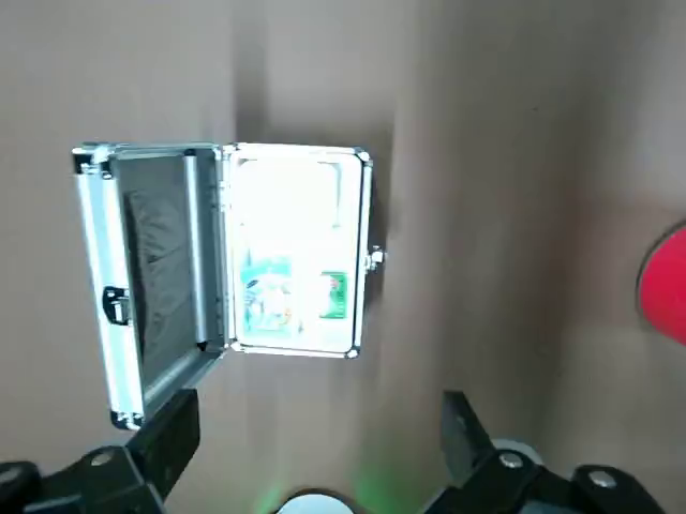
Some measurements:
<question>Along the approach vector, what's the offset from the TCP to the silver box at pixel (247,269)?
A: 35.4 cm B: 53.5 cm C: 81.1 cm</question>
<answer>A</answer>
<question>How far do I need to slide sideways to line up with the silver box at pixel (247,269)?
A: 11.7 cm left B: 11.7 cm right</question>
<answer>A</answer>
